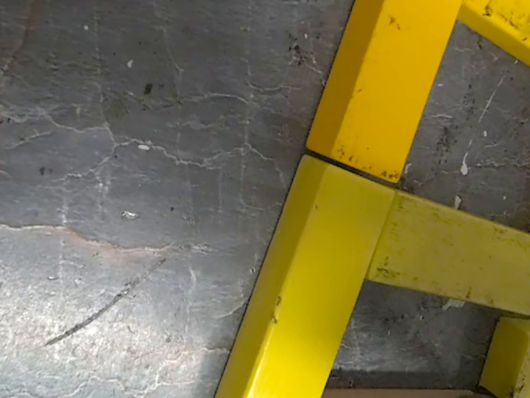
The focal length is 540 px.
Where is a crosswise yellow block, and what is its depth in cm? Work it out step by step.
Pixel: (339, 204)
Opposite edges: (249, 301), (342, 335)
Size in pixels = sqrt((342 - 249)^2 + (335 - 301)^2) = 99 px
True size: about 3.3 cm
Depth = focal length * true size / size in pixels = 540 * 3.3 / 99 = 18.0 cm
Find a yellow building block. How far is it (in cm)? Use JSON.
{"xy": [398, 32], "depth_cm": 16.4}
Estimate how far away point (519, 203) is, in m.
0.223
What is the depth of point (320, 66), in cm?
17.2
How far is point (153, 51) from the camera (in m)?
0.150
